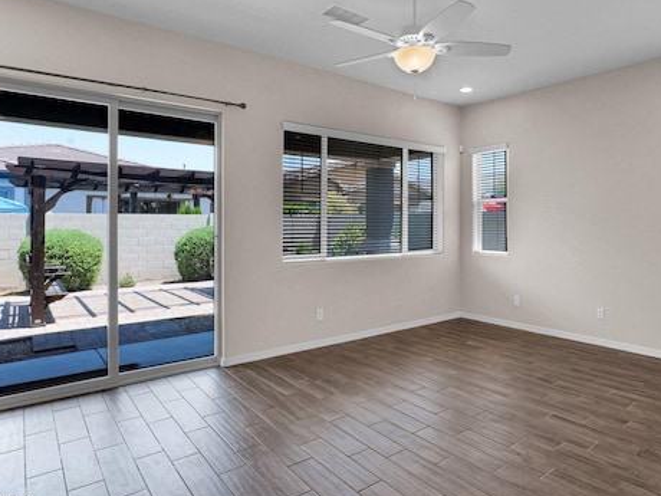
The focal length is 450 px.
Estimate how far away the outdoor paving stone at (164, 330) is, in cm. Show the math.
Opposite edges: (147, 330), (181, 326)
Real span ~ 32.2 cm
Span in the image = sqrt((181 - 147)**2 + (330 - 326)**2) = 34 px
Distance from the camera = focal length * real span / span in the image = 450 * 32.2 / 34 = 426.2 cm
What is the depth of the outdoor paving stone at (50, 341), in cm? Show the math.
Opposite edges: (31, 344), (74, 339)
Real span ~ 33.5 cm
Span in the image = sqrt((74 - 31)**2 + (344 - 339)**2) = 43 px
Distance from the camera = focal length * real span / span in the image = 450 * 33.5 / 43 = 350.6 cm
